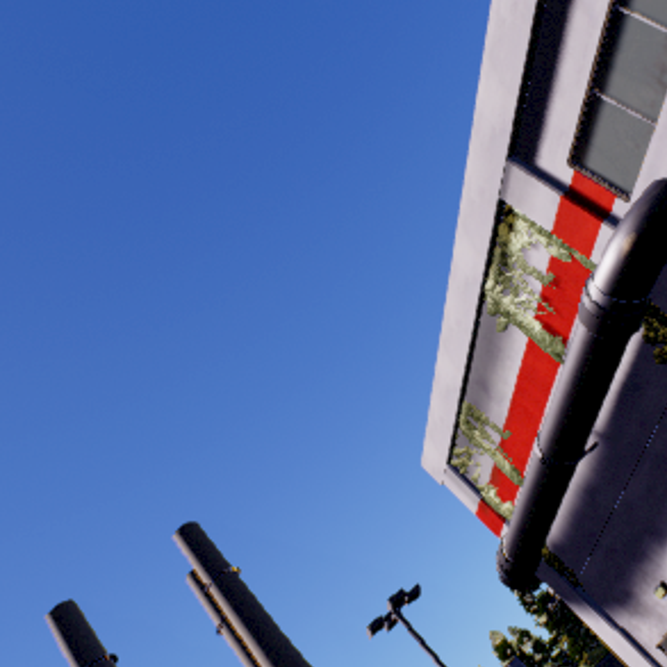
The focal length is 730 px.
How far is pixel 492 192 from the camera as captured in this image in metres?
14.9

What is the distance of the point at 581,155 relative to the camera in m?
12.9

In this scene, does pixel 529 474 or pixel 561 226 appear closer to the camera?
pixel 561 226

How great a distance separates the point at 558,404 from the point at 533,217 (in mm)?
3896

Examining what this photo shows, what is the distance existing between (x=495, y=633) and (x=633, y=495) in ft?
228

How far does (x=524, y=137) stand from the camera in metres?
13.8

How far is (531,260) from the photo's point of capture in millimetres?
15175

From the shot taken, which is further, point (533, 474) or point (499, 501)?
point (499, 501)

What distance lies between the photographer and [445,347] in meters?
19.1

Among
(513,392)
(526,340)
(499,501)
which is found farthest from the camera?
(499,501)

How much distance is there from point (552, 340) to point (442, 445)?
6980 mm

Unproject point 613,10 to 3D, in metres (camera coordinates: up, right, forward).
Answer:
(5.25, 4.62, 11.02)

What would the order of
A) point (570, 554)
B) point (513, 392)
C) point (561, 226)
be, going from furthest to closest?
point (570, 554)
point (513, 392)
point (561, 226)

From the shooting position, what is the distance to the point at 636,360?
45.6 feet

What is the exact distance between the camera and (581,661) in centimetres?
5176

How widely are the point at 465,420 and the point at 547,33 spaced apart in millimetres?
11255

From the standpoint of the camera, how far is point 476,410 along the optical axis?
1962cm

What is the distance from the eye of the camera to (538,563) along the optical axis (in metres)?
19.3

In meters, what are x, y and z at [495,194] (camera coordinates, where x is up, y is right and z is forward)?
(2.93, 3.54, 14.83)

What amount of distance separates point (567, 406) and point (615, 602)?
23.9 ft

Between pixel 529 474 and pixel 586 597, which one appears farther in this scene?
pixel 586 597

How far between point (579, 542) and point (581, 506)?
1410 mm

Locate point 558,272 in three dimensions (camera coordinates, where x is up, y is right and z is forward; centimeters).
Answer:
(129, 485, 1463)
